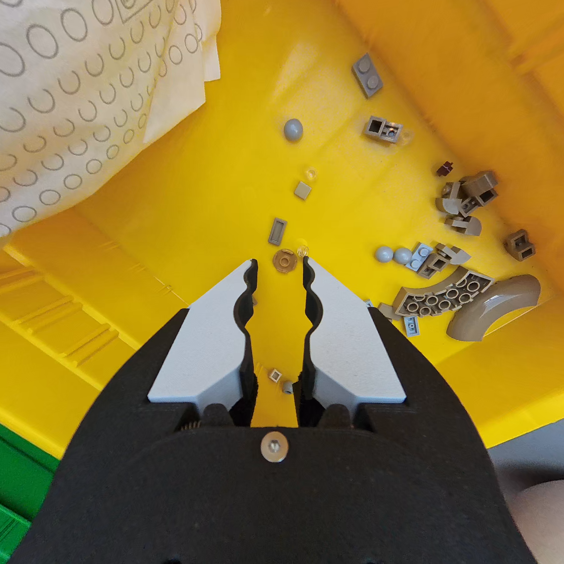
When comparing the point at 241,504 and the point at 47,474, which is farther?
the point at 47,474

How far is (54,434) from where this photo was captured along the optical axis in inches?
3.65

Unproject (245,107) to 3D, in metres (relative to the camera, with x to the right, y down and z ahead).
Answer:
(-0.020, -0.094, 0.127)

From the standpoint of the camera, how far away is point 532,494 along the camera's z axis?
21.0cm

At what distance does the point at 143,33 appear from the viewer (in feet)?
0.243

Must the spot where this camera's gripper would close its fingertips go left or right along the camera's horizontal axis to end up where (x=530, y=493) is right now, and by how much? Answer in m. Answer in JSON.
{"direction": "right", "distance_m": 0.221}

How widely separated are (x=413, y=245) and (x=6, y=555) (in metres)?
0.483

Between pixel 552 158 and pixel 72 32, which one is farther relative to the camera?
pixel 552 158

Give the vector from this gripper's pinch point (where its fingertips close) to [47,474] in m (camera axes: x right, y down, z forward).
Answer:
(-0.163, 0.148, 0.012)

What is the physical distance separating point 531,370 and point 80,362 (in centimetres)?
23.1

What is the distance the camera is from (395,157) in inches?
5.02

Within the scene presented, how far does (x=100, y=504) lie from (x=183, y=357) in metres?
0.036

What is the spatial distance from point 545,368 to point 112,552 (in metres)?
0.188

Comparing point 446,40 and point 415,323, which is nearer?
point 446,40

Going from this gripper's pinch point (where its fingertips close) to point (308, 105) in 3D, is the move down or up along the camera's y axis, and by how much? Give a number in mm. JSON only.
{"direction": "up", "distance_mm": 78}

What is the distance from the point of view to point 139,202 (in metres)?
0.154

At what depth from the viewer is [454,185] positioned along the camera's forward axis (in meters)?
0.122

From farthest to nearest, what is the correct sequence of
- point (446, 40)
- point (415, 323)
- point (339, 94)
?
point (415, 323) > point (339, 94) > point (446, 40)

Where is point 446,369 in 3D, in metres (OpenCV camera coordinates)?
(0.113, 0.060, 0.162)

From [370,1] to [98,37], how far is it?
0.333 ft

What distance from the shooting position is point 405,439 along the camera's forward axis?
0.055m

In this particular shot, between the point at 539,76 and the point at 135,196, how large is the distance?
0.190 meters

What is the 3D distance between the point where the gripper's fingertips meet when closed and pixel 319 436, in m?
0.112

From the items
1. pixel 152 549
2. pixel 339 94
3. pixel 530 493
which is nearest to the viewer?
pixel 152 549

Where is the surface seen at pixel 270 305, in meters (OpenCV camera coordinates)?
(-0.008, 0.017, 0.170)

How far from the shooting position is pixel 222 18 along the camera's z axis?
0.378 feet

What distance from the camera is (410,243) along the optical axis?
5.61 inches
